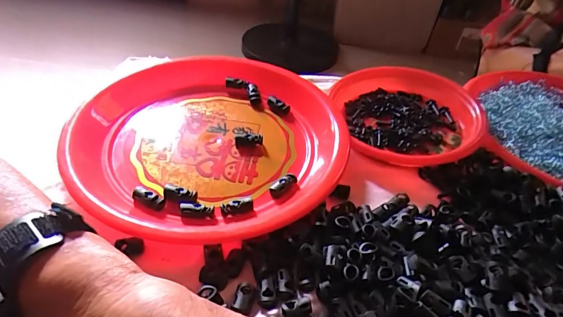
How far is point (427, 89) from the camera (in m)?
0.40
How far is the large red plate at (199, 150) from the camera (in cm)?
35.8
